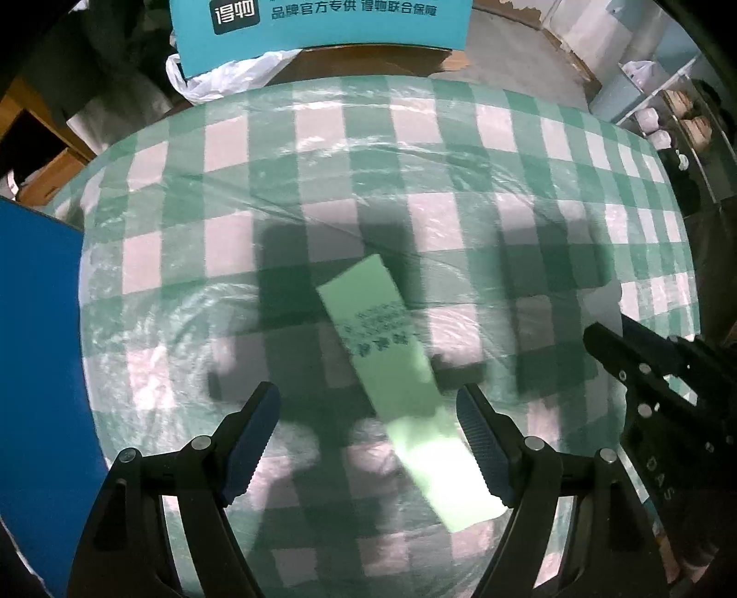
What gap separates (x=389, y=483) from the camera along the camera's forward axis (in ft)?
0.461

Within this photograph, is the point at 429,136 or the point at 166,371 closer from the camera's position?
the point at 166,371

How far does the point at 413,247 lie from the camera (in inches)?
6.05

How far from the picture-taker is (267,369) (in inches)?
5.50

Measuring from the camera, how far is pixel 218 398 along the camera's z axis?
0.133 m

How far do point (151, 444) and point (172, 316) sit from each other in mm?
81

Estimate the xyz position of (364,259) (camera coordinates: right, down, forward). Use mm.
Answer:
(-1, -27, 150)

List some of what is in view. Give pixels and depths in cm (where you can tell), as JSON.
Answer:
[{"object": "flat blue board", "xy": [36, 368]}, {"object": "pale green soft pack", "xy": [395, 382], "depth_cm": 14.1}]

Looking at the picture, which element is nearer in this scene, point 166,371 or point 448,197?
point 166,371

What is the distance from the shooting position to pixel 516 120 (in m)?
0.151

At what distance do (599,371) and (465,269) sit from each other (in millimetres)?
142

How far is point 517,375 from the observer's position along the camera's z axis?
0.511 feet

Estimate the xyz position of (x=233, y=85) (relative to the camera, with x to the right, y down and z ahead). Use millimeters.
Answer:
(-150, -252, 215)

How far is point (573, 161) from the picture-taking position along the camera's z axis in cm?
15.9

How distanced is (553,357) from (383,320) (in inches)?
4.82

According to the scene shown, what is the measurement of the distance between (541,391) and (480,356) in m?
0.056

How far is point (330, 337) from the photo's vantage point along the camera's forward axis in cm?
14.6
